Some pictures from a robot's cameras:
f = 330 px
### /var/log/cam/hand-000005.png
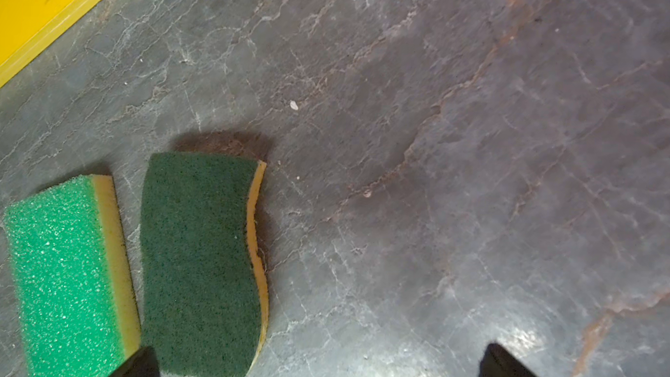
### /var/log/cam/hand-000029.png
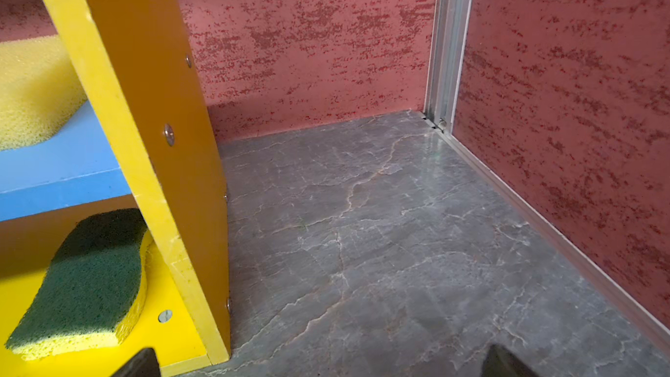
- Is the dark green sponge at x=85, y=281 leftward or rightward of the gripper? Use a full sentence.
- Compared with the jaws, the dark green sponge at x=85, y=281 is off to the left.
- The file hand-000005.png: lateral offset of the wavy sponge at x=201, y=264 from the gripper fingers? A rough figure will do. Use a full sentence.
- The lateral move that lines the hand up with the wavy sponge at x=201, y=264 is 6 centimeters to the left.
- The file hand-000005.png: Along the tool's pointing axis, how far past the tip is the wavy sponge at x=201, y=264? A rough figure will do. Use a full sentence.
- Counting only the direction the gripper points, the wavy sponge at x=201, y=264 is ahead of the jaw tips by 8 centimeters.
